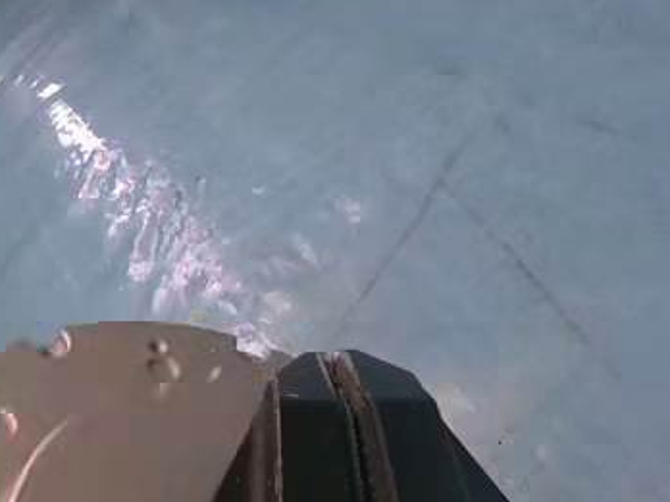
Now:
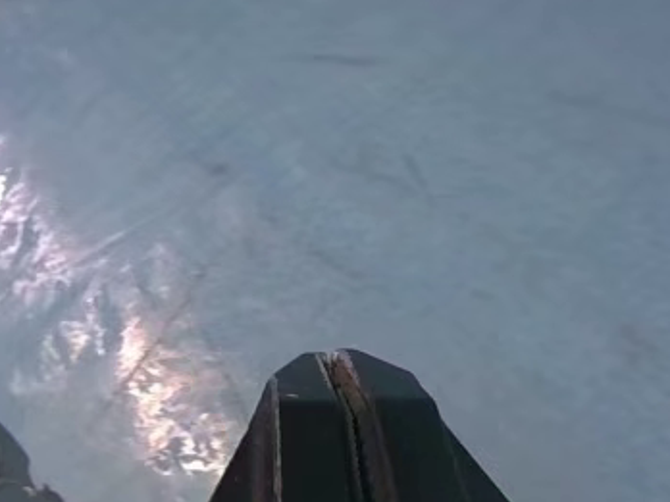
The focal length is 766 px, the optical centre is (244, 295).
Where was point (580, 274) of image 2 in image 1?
out of view
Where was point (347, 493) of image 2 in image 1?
on the gripper
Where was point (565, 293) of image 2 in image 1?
out of view
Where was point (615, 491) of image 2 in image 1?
out of view
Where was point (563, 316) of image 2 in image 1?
out of view
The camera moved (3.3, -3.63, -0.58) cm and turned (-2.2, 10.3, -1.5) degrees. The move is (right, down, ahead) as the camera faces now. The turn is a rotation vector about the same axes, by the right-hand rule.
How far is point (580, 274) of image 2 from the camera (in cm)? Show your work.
In image 1: out of view, so can't triangulate
Depth ≈ 19.0 cm
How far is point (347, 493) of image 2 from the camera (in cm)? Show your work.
In image 1: it moves with the camera, so can't triangulate
Depth ≈ 6.9 cm
